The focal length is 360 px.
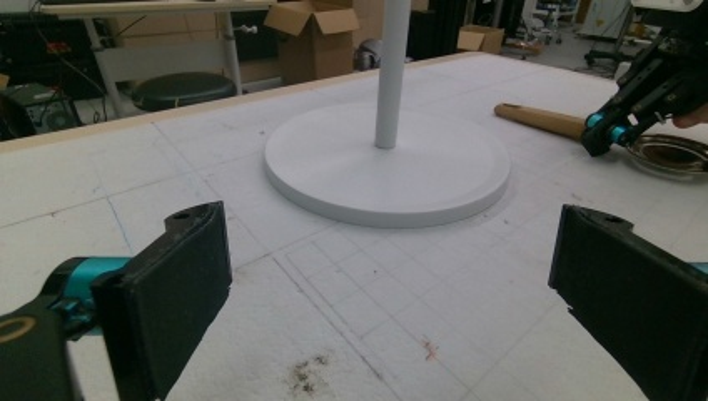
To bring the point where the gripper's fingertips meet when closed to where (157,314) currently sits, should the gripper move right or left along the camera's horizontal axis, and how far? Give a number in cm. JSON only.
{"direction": "left", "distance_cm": 4.4}

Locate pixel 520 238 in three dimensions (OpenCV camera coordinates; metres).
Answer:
(0.108, 0.024, 0.235)

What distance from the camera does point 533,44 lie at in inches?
132.29

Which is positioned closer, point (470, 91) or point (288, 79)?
point (470, 91)

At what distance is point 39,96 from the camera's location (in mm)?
1307

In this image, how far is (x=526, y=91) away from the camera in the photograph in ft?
1.676

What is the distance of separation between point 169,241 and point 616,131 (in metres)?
0.364

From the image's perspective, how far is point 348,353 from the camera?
16.3 cm

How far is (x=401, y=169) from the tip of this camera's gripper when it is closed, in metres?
0.177

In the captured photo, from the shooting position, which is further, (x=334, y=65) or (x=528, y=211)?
(x=334, y=65)

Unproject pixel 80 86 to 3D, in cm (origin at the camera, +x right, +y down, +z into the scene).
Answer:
(-154.7, -64.9, 203.4)

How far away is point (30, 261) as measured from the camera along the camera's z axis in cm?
20.6

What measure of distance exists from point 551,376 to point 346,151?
0.703 ft

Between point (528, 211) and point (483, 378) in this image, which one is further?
point (528, 211)

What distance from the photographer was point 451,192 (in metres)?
0.258

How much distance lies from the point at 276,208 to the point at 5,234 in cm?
16.7

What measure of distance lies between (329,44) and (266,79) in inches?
23.33

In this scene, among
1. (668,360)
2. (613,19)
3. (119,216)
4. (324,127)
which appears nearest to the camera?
(668,360)

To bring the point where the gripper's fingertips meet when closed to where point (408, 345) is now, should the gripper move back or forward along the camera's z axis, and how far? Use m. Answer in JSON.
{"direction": "forward", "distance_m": 0.054}

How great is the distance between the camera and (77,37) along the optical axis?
6.347 feet

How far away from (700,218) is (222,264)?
0.331 metres

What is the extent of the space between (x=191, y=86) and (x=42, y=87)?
0.736 metres

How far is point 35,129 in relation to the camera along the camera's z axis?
1.292 m

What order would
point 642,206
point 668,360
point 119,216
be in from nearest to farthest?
1. point 668,360
2. point 119,216
3. point 642,206

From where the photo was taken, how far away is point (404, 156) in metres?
0.304

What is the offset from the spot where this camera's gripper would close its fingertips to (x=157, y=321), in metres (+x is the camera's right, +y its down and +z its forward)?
(-0.044, 0.014, -0.051)

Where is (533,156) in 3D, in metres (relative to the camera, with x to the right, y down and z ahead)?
(0.168, -0.042, 0.338)
